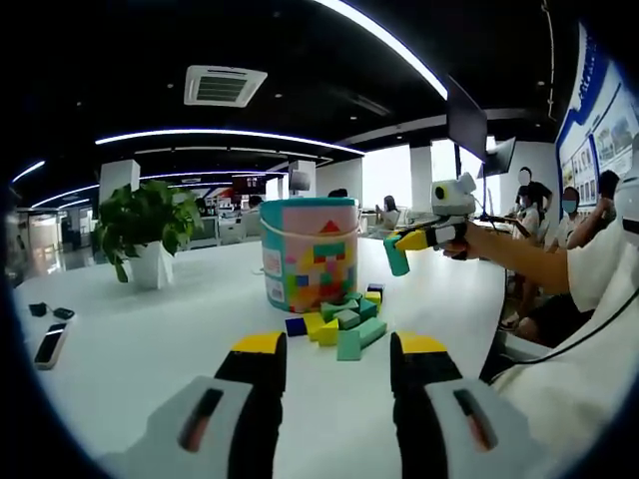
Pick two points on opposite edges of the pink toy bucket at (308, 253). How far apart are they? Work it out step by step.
Actual span ≈ 17.6 cm
Opposite edges: (262, 257), (357, 251)
Span in the image = sqrt((357 - 262)^2 + (257 - 251)^2) = 95 px
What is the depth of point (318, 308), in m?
0.364
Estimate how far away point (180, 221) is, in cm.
48.8
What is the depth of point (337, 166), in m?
6.182
